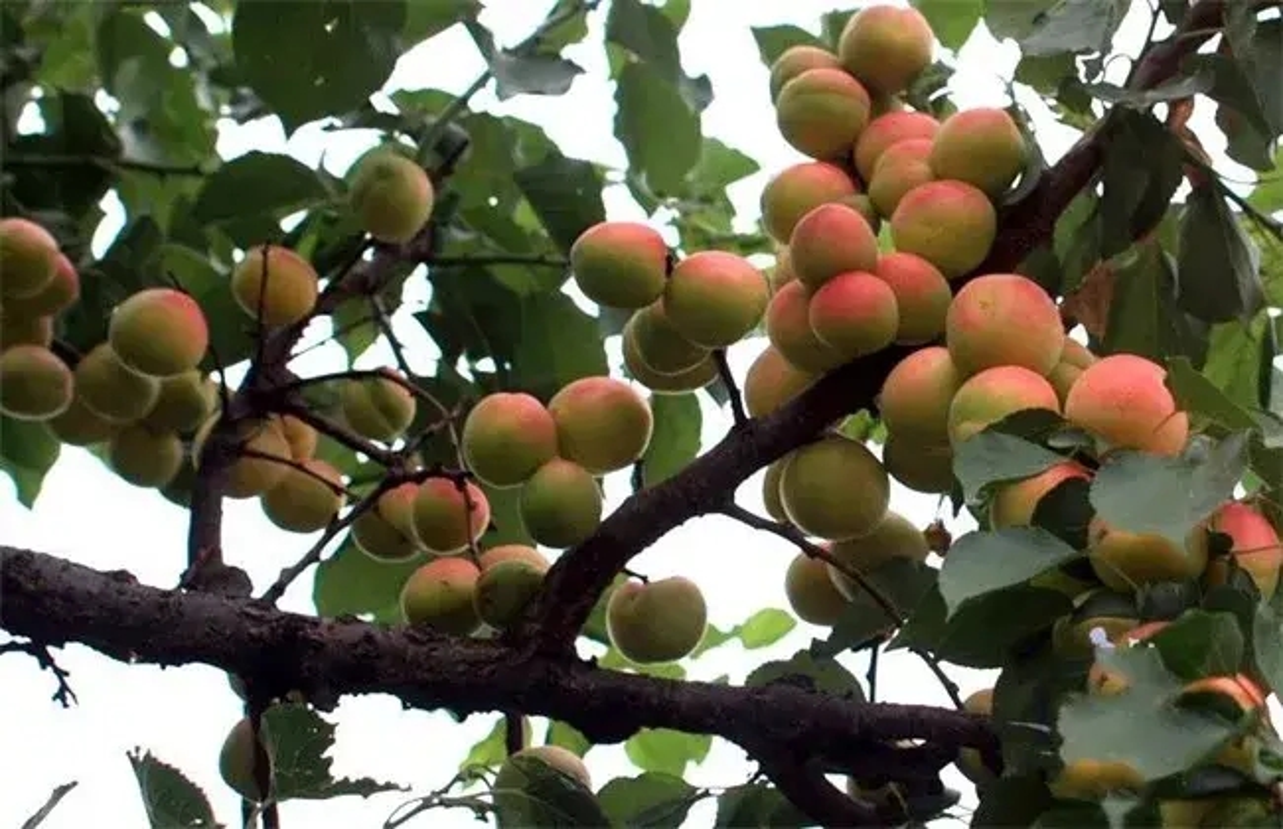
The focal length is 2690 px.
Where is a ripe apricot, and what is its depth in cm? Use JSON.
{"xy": [997, 320], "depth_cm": 101.5}
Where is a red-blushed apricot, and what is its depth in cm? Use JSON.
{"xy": [1128, 405], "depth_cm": 94.4}
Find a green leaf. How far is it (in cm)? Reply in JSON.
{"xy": [997, 561], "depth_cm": 87.9}
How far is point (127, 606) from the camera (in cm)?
108.2
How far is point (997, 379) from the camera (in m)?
0.985
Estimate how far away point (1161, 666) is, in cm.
82.4
